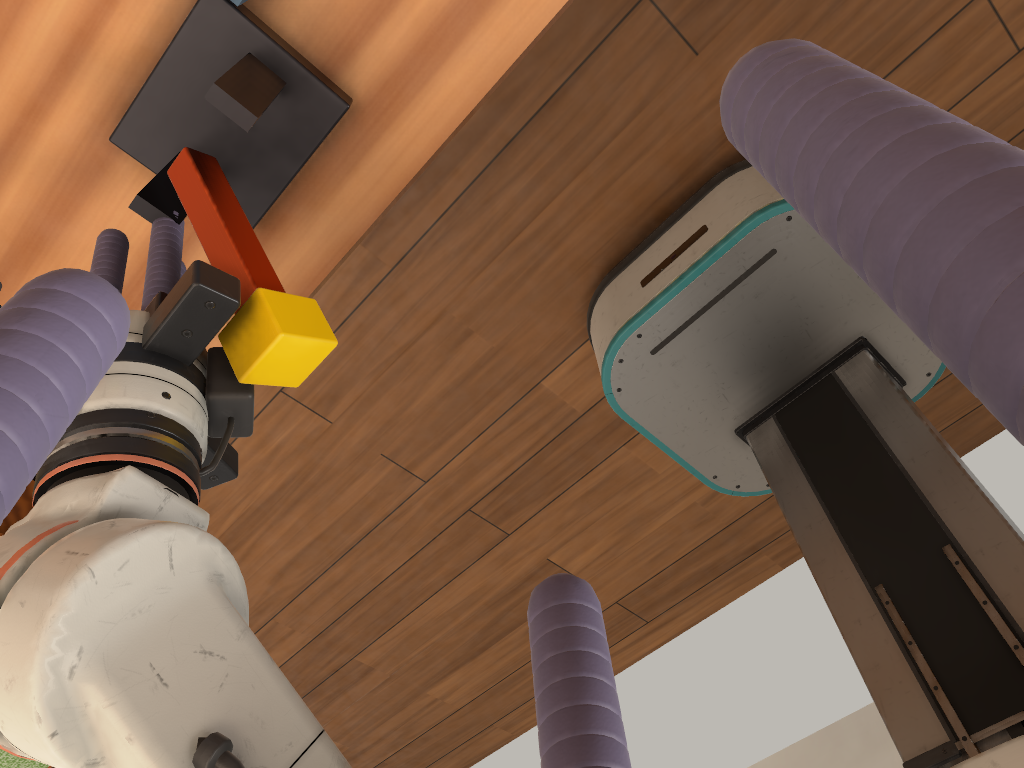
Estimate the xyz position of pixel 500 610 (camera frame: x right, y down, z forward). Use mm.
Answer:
(-30, 599, 1977)

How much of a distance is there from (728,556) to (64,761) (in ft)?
6.01

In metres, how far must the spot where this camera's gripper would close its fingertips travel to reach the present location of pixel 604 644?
0.07

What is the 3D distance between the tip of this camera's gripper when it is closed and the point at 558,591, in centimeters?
5.9

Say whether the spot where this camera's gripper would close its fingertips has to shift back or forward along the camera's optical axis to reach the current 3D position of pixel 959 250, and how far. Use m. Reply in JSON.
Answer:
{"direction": "back", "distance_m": 0.082}

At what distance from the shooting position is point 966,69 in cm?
124.7

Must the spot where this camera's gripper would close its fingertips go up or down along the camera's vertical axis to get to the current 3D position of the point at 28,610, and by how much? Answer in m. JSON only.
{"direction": "down", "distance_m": 0.076}

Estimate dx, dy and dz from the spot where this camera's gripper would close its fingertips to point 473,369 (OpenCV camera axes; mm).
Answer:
(-72, -25, 1398)

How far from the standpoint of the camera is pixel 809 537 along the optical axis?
43.11 inches

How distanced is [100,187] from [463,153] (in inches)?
33.29

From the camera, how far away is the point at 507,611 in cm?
198.1

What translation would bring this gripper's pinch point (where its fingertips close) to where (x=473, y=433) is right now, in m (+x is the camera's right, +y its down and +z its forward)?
(-0.077, 0.113, 1.494)

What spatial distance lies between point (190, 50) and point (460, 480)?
1.34 m

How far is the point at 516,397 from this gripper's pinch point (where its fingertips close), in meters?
1.45

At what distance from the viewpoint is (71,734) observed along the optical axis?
0.24 metres

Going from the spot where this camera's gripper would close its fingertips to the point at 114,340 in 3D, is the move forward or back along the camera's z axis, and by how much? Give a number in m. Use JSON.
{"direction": "back", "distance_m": 0.023}

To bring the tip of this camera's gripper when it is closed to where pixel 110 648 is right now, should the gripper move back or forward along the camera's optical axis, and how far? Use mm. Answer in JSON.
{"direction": "forward", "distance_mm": 105}

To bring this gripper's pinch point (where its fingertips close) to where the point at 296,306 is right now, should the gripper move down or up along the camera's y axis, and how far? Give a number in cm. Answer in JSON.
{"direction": "up", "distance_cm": 3.2}

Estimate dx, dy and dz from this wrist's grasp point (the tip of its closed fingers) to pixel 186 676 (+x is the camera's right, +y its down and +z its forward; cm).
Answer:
(-10.5, 10.6, 11.7)

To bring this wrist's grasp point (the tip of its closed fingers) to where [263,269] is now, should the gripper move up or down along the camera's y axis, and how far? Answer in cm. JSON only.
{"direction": "up", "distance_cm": 5.2}
